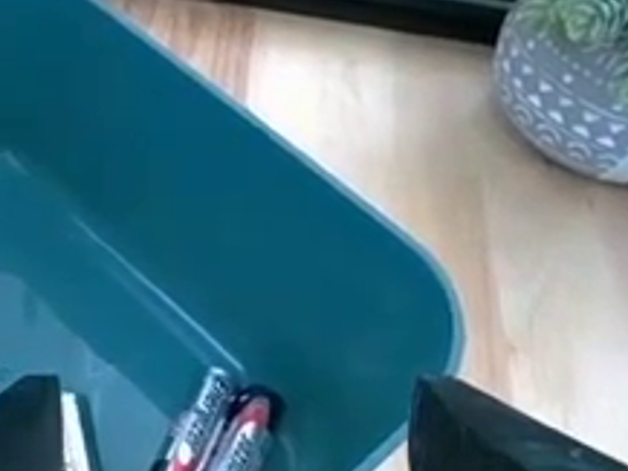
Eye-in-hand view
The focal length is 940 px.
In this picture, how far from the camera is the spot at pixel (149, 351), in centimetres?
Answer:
28.7 centimetres
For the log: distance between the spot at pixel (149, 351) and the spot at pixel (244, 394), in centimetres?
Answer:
3.4 centimetres
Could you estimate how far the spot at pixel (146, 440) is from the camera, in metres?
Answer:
0.267 metres
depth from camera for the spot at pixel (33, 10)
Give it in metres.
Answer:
0.285 metres
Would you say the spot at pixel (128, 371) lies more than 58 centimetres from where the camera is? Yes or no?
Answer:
no
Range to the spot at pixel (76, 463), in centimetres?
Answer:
24.9 centimetres
